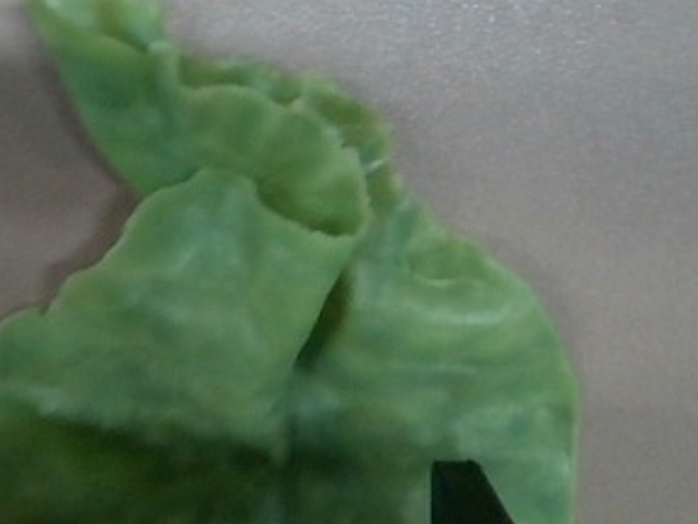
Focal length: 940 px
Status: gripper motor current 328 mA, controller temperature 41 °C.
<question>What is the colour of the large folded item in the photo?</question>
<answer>Green</answer>
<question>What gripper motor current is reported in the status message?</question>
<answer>The reported gripper motor current is 328 mA.</answer>
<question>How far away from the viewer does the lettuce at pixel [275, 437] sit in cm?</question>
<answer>15.8 centimetres</answer>
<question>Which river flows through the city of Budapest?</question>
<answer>The Danube flows through Budapest.</answer>
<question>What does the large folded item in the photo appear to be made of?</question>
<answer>Leaf or leaf-like material</answer>
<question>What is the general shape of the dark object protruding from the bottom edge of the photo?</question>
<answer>Tapered, wider towards the bottom</answer>
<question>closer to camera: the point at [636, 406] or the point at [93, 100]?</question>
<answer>the point at [93, 100]</answer>
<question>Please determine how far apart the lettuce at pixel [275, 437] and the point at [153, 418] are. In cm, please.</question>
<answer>2.0 centimetres</answer>
